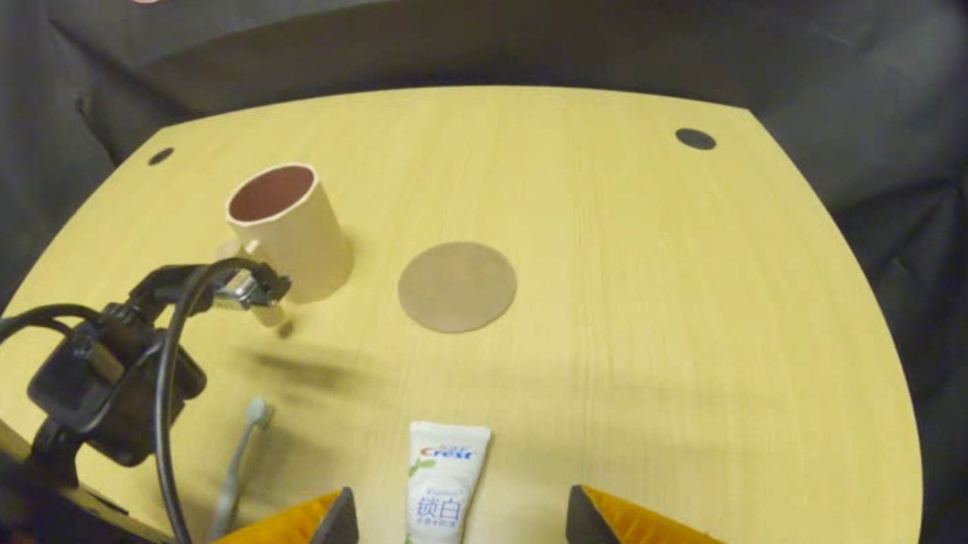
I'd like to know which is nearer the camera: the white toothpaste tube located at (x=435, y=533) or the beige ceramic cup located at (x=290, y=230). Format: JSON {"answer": "white toothpaste tube"}
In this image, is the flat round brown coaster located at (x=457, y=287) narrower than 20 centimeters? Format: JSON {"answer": true}
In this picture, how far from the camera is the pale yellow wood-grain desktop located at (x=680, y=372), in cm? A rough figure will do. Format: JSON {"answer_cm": 28}
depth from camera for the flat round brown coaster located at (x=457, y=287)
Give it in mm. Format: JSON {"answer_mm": 342}
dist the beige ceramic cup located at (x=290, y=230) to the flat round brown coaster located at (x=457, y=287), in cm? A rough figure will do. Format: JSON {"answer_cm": 14}
